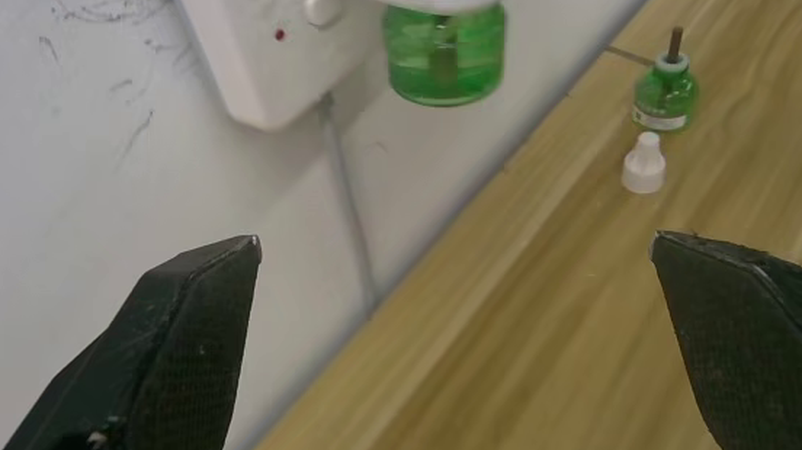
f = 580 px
Trimming the picture from its left side, which would disappear sooner: the green liquid bottle at [443, 52] or the white cap at [644, 164]?
A. the white cap B. the green liquid bottle
=> B
Which way would a fan aimed from the green liquid bottle at [443, 52] at the white cap at [644, 164] push the air, left or right as seen by the camera?
A. right B. left
=> A
Suppose the green liquid bottle at [443, 52] and the white cap at [644, 164] traded spots. Would the green liquid bottle at [443, 52] then be farther from the camera than the white cap at [644, 164]?
A. yes B. no
=> A
